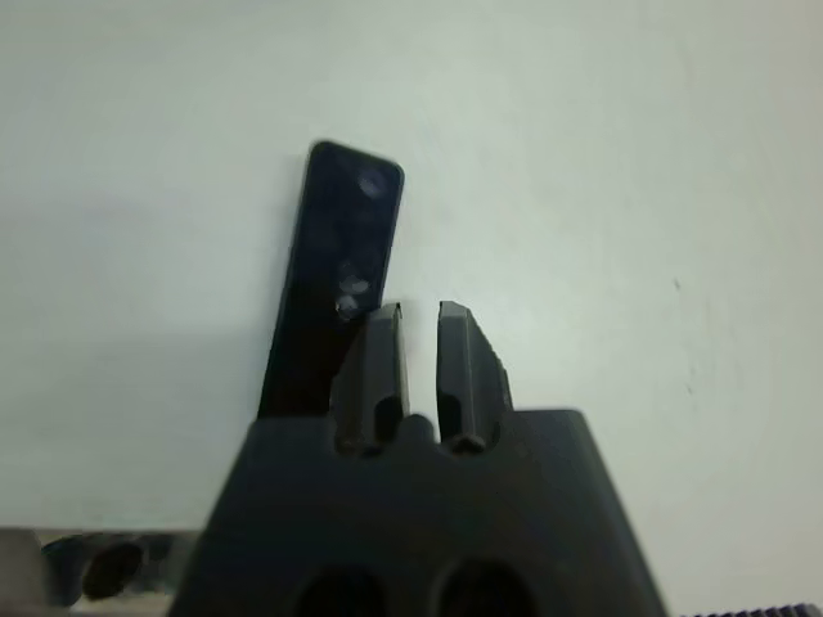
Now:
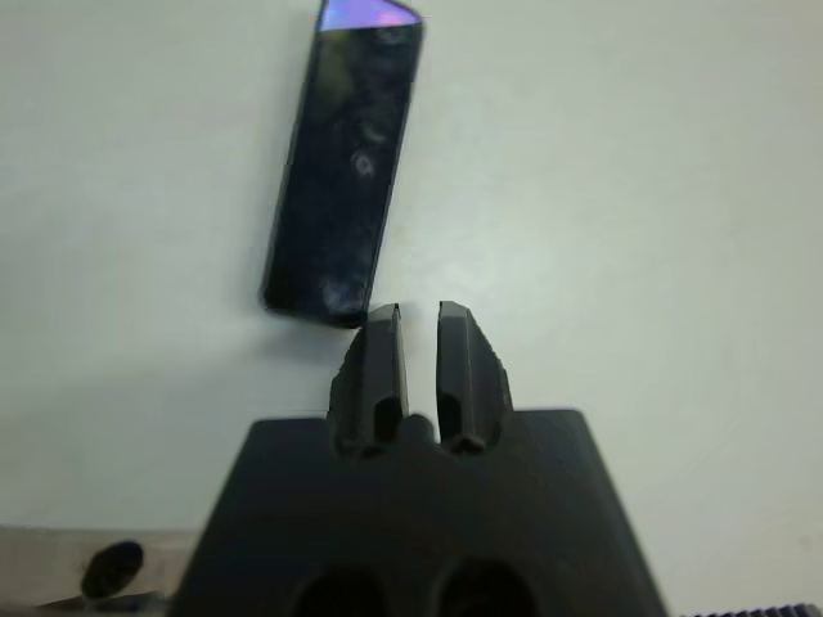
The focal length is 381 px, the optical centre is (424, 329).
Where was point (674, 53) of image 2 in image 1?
[638, 190]
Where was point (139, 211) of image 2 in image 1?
[16, 284]
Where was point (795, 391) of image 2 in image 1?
[753, 564]
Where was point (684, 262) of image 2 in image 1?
[618, 405]
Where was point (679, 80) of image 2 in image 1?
[640, 217]
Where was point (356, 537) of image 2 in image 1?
on the gripper
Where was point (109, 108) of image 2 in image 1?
[14, 191]
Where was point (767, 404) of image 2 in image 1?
[712, 575]
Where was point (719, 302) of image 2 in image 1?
[659, 454]
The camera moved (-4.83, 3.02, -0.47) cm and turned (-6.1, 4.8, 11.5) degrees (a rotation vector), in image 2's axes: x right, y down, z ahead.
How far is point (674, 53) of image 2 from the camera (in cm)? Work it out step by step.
Same point in image 1: (638, 190)
Lens distortion: small
With the camera's turn undone = (638, 190) rotated by (6.1, -4.8, -11.5) degrees = (572, 111)
Shift in x = 572 - 674 = -102 px
Pixels from centre = 572 - 424 = 148 px
Depth = (focal length · move right - pixels from centre · move ahead) / shift = (381 · (-4.83) - 148 · (-0.47)) / (-102) = (-1840.23 - (-69.56)) / (-102) = -1770.67 / (-102) = 17.4 cm
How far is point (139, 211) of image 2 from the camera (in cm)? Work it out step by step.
Same point in image 1: (16, 284)
Lens distortion: too large to triangulate
Estimated depth ≈ 9.4 cm
